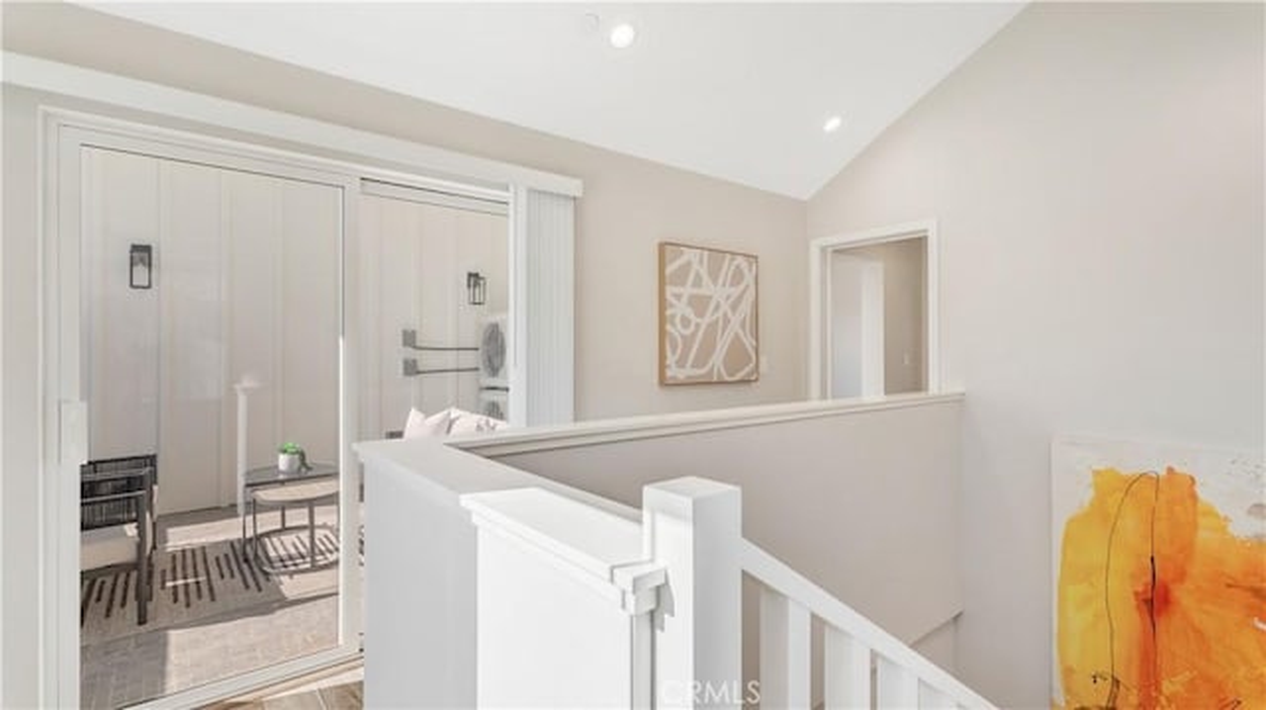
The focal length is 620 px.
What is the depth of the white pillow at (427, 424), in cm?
299.0
